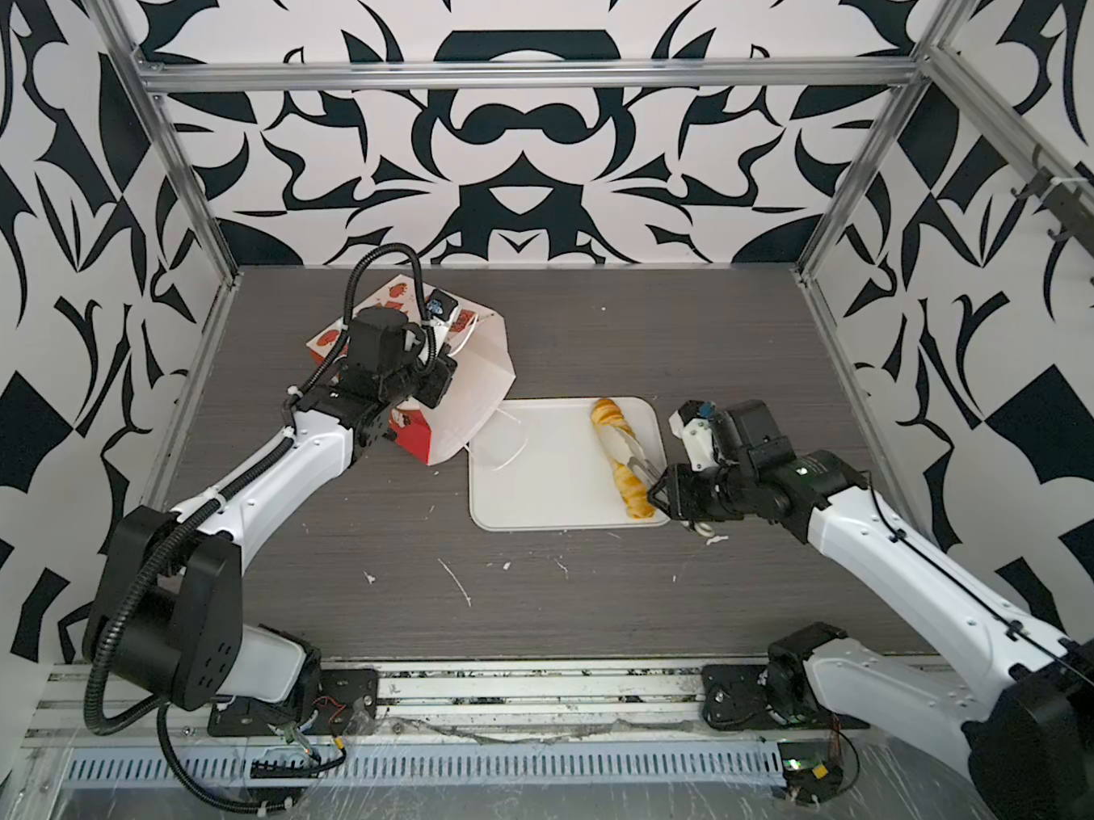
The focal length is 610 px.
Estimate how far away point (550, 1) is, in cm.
88.7
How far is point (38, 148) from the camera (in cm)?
77.1
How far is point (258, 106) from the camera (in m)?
1.007
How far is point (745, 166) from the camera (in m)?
1.103
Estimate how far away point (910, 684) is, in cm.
54.0
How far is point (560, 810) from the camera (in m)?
0.685
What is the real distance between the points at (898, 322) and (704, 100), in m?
0.482
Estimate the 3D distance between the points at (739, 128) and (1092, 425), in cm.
62.7
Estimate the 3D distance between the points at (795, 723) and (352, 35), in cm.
108.2
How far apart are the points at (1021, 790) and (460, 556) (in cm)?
61.3
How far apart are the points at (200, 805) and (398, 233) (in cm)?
90.8
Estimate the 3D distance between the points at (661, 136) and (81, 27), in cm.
89.4
